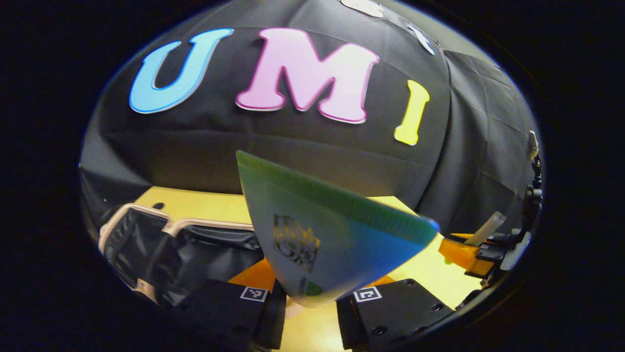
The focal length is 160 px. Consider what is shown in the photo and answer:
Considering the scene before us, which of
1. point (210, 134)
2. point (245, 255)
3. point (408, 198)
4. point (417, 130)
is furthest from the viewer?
point (408, 198)

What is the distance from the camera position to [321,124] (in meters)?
0.399

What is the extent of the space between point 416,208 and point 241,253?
36.98 inches

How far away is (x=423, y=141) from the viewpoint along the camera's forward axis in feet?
1.764

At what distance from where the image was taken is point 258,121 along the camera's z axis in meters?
0.354

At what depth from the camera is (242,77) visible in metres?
0.270

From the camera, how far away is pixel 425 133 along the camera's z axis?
0.517m

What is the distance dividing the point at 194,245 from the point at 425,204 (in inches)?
41.57

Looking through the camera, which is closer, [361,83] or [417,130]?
[361,83]

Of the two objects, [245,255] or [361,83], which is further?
[361,83]

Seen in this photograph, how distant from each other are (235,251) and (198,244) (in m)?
0.096

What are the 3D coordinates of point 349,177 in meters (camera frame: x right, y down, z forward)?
(0.134, -0.006, 0.541)

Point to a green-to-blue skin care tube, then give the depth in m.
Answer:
[332, 234], 0.047 m

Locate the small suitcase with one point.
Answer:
(146, 244)

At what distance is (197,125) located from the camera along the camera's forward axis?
307mm

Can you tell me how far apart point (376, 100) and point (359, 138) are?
150mm

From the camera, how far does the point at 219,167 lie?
0.413 meters

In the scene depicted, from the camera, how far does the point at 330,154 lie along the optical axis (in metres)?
0.464

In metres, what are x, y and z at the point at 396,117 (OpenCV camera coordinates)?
(0.293, -0.244, 0.444)
